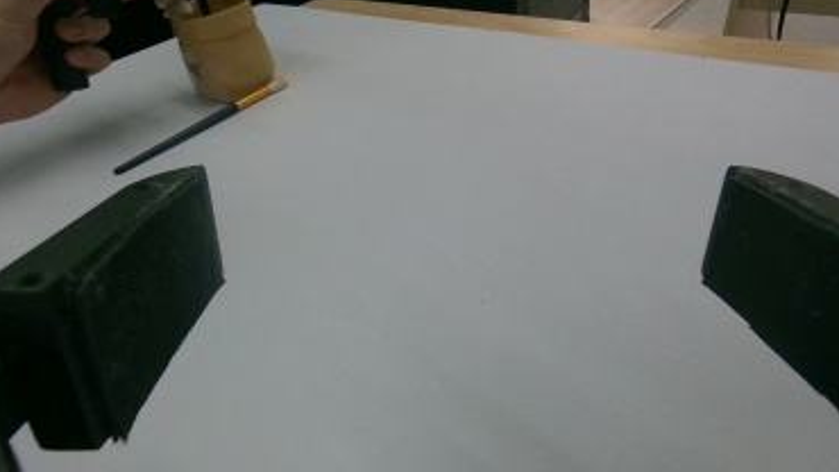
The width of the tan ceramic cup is 2.9 in.
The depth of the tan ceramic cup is 16.4 in.
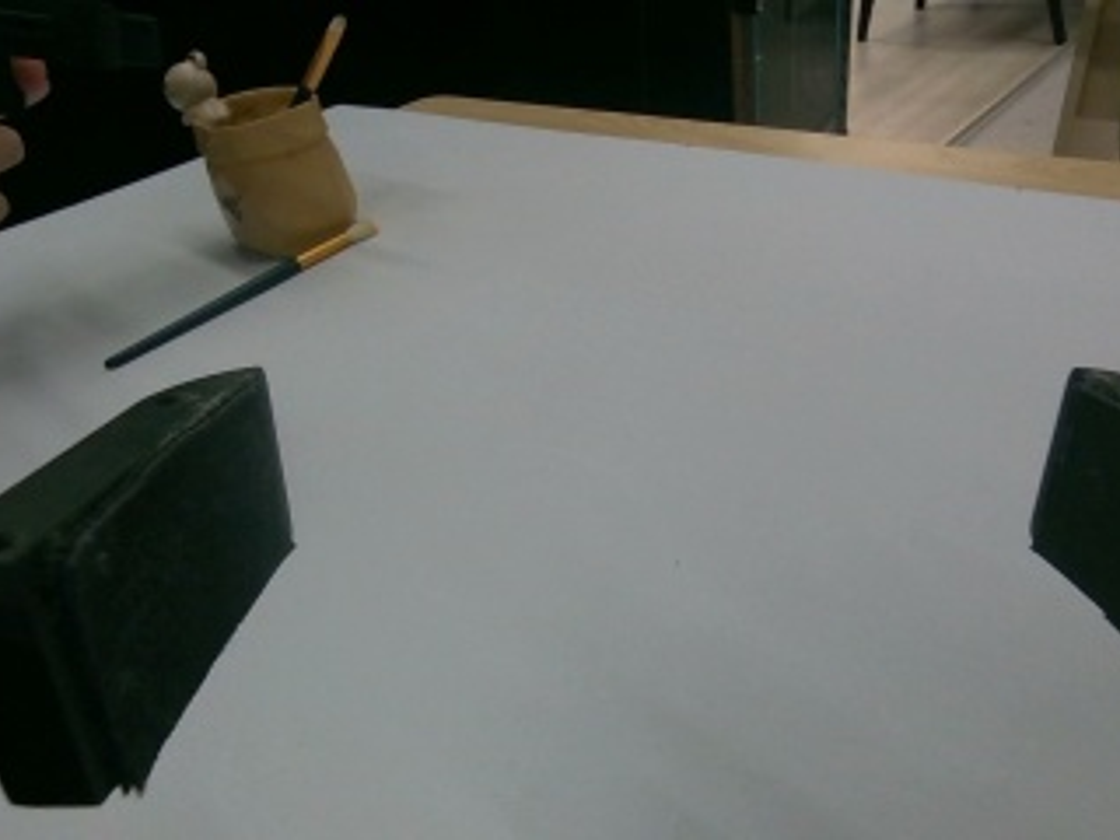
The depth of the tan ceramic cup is 16.1 in.
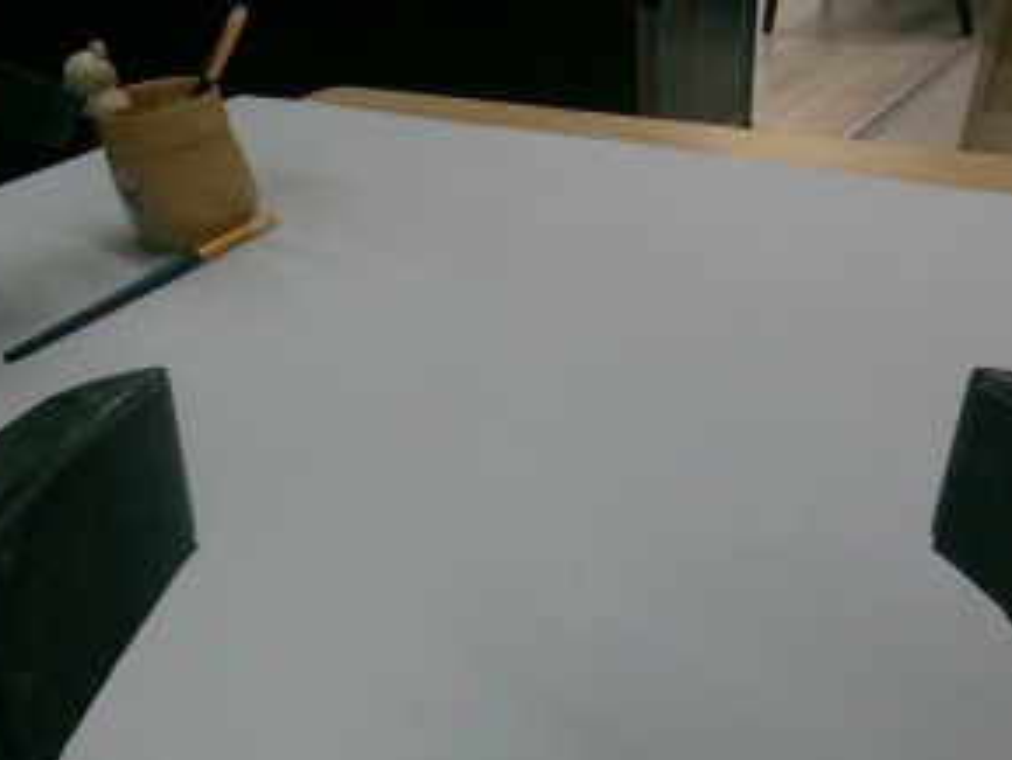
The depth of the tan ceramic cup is 15.8 in.
